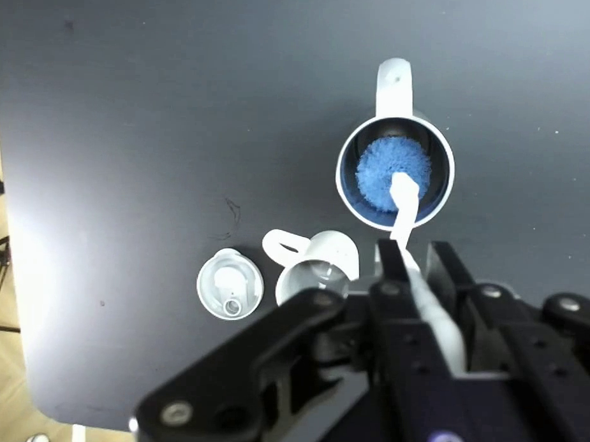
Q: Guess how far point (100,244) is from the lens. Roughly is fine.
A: 66 centimetres
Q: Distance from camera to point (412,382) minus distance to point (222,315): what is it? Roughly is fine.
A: -55 centimetres
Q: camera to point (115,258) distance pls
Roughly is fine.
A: 66 centimetres
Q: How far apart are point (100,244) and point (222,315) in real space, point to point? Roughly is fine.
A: 19 centimetres
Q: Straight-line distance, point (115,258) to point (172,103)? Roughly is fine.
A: 23 centimetres
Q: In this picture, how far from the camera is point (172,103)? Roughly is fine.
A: 59 centimetres
